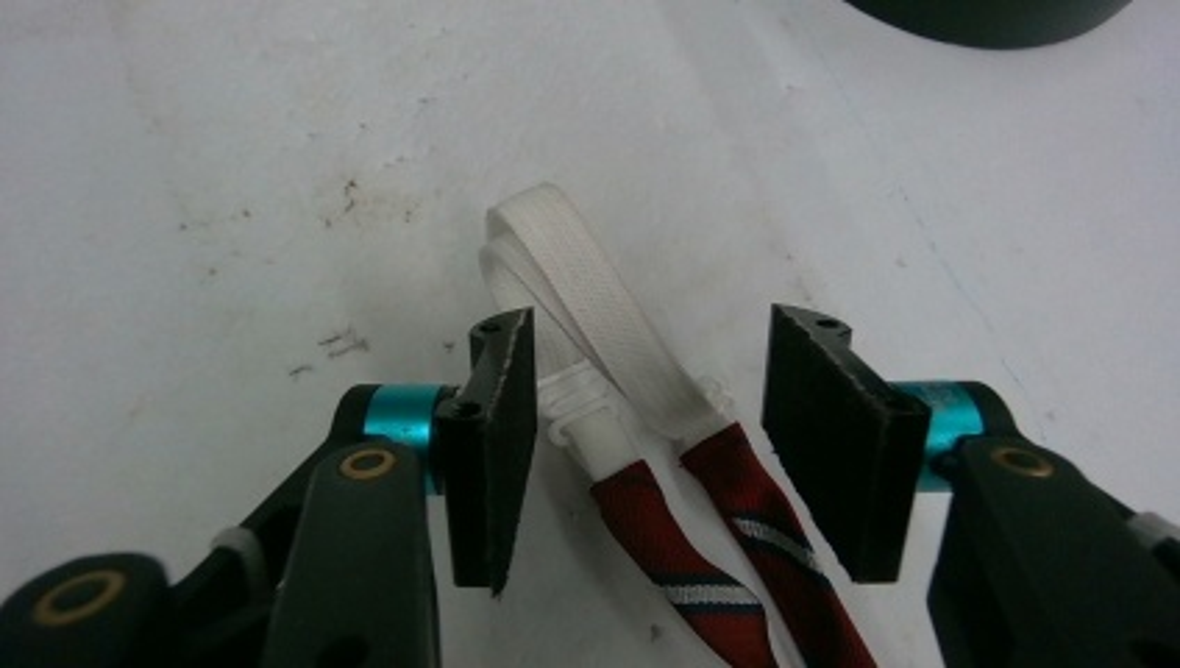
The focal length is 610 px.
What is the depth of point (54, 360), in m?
0.113
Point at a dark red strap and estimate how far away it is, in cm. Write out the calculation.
Pixel: (747, 496)
Edges: (757, 572), (806, 541)
Span in the image = √((806 - 757)² + (572 - 541)²) = 58 px
Physical span ≈ 1.2 cm
Distance = focal length · physical span / span in the image = 610 · 1.2 / 58 = 12.6 cm
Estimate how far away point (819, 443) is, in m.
0.084
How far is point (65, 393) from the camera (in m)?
0.112
